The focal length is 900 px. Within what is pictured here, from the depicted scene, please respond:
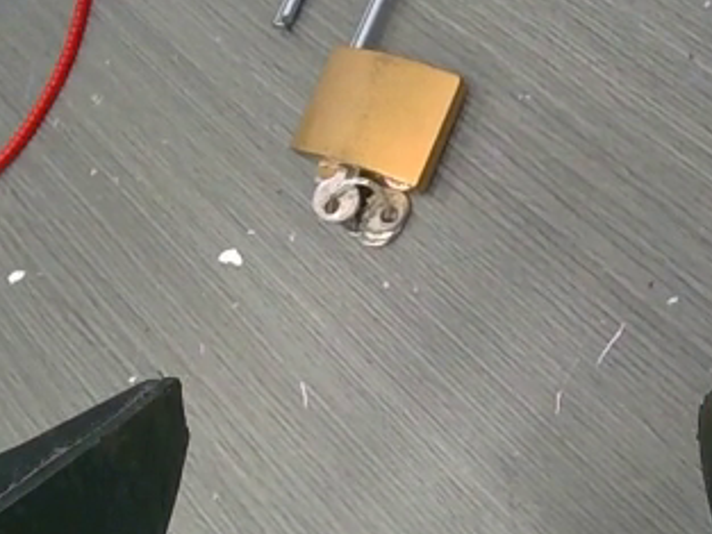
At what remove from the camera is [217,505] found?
338mm

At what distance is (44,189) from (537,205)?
0.222 metres

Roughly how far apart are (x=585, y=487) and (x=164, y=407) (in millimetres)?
181

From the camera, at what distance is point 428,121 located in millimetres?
324

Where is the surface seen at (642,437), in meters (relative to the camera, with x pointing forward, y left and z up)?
(0.282, -0.093, -0.056)

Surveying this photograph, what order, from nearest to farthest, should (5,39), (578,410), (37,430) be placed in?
(578,410) < (37,430) < (5,39)

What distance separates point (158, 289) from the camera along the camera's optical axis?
0.372 meters

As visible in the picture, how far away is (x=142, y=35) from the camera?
0.407 meters

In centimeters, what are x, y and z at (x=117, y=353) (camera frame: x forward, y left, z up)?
(37.2, 9.6, -3.5)

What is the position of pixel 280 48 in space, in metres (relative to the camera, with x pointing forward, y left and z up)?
(0.376, 0.030, 0.089)

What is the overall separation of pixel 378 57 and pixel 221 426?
0.495 feet

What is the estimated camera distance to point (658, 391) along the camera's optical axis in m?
0.283

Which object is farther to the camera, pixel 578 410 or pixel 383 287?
pixel 383 287

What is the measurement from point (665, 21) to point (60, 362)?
0.274m

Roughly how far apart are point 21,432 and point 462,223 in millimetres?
204

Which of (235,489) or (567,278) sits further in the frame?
(235,489)

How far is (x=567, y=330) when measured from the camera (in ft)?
0.984

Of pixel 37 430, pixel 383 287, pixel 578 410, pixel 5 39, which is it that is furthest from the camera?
pixel 5 39

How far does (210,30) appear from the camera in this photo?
39.2 cm

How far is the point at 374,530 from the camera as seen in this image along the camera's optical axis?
1.021 feet

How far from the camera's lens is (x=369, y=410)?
32.2 cm

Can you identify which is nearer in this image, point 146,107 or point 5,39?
point 146,107

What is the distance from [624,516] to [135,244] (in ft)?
0.733
